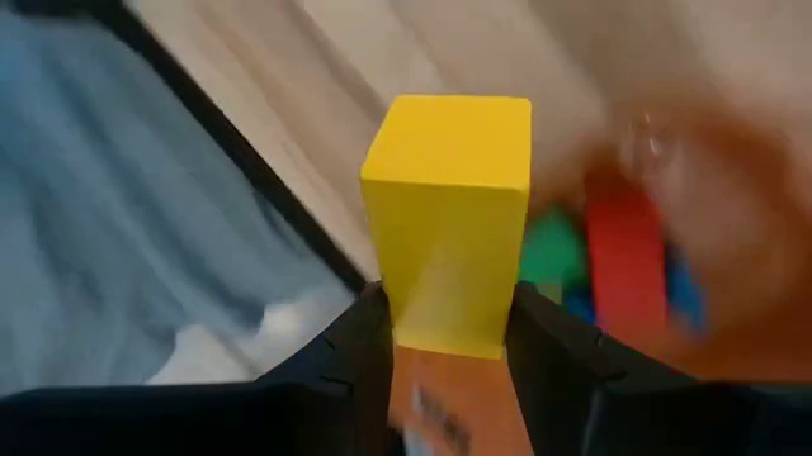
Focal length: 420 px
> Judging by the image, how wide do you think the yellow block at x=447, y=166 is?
approximately 3 cm
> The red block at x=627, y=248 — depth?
approximately 18 cm
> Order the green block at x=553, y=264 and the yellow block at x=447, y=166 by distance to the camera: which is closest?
the yellow block
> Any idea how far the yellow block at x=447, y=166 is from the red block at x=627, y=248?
approximately 14 cm
